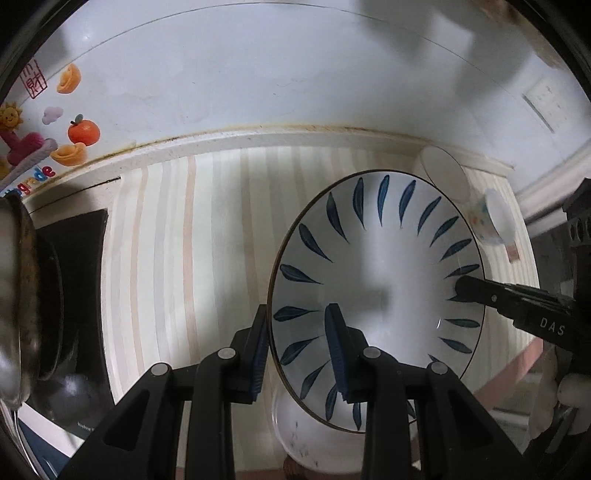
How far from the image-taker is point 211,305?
0.831 feet

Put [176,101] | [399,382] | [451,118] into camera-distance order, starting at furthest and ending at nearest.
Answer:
[451,118], [176,101], [399,382]

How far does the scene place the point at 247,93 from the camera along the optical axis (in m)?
0.224

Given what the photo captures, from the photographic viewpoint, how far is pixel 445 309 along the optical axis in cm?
14.5

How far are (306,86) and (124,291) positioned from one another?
1.170 ft

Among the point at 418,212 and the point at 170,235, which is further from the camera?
the point at 170,235

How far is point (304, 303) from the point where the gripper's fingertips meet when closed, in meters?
0.006

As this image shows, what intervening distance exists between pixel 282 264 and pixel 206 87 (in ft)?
0.773

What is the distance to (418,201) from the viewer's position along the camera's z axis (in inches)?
5.73

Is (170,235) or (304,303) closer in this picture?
(304,303)

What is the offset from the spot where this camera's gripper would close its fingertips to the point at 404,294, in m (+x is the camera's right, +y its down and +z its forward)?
(0.080, -0.002, 0.022)

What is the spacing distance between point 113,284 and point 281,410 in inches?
10.89

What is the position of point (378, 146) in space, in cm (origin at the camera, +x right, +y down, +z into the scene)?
(14.1, -17.8, 34.5)

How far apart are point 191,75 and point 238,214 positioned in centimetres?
19.1

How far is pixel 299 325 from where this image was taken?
0.130 m

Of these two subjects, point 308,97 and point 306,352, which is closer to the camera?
point 306,352

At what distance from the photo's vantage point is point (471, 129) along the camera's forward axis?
28.9cm

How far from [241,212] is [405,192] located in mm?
209

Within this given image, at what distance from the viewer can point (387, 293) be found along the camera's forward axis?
0.152 meters

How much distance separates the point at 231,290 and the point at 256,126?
227 millimetres

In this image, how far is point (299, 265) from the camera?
131 mm

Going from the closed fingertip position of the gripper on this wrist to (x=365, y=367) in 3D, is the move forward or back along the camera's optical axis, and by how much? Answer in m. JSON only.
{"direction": "back", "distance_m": 0.059}

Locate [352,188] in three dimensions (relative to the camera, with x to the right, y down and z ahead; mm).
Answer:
(35, -39, 138)

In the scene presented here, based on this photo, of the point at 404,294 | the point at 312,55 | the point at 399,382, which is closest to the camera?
the point at 399,382

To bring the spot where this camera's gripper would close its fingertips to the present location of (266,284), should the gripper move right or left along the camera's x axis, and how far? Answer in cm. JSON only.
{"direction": "left", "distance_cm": 3.7}

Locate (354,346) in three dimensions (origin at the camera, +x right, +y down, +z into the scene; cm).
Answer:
(2.3, 3.9, 8.3)

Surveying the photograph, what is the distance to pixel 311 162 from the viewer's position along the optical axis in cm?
32.6
